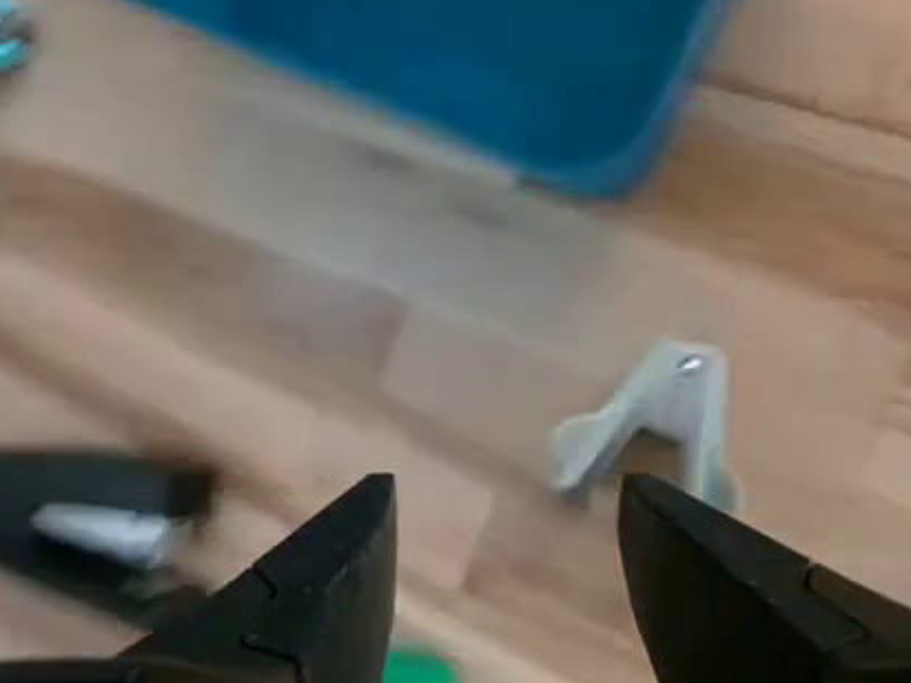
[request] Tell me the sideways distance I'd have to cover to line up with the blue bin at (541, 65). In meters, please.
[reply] It's 0.016m to the right.
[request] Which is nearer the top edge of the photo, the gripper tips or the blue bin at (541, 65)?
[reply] The blue bin at (541, 65) is nearer the top of the photo than the gripper tips.
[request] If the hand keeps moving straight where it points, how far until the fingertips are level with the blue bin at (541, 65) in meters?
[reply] Looks like 0.139m.
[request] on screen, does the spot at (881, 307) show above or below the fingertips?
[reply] In the frame, the spot at (881, 307) is above the fingertips.
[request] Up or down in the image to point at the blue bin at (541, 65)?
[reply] Up from the camera's view.
